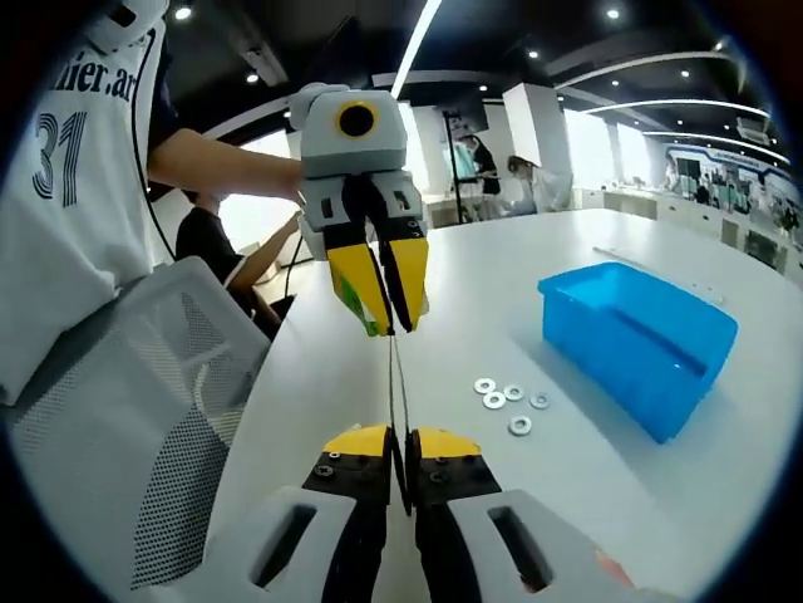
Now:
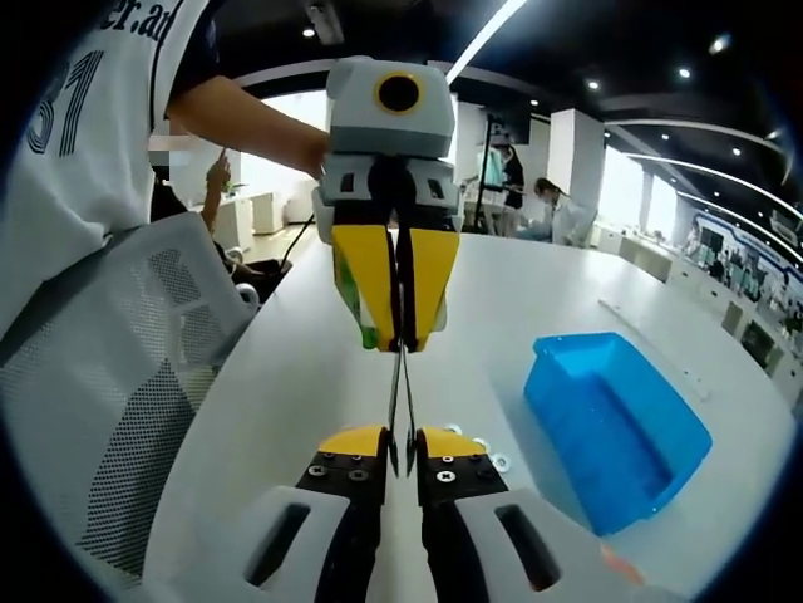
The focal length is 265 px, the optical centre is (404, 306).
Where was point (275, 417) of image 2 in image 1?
[313, 418]
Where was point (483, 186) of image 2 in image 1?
[458, 181]
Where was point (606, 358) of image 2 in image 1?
[612, 286]
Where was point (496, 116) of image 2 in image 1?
[451, 111]
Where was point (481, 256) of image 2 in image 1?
[471, 241]
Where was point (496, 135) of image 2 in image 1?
[456, 129]
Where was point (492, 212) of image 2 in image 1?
[473, 204]
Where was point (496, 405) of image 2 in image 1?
[520, 353]
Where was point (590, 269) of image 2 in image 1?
[578, 225]
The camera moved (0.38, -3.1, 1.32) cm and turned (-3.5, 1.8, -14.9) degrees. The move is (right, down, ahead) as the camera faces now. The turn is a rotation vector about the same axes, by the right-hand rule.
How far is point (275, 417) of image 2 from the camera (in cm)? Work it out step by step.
Match in image 1: (313, 418)
Lens distortion: too large to triangulate
Estimated depth ~ 17.2 cm
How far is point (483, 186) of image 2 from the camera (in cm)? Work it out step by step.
Match in image 1: (458, 181)
Lens distortion: too large to triangulate
Estimated depth ~ 171.0 cm
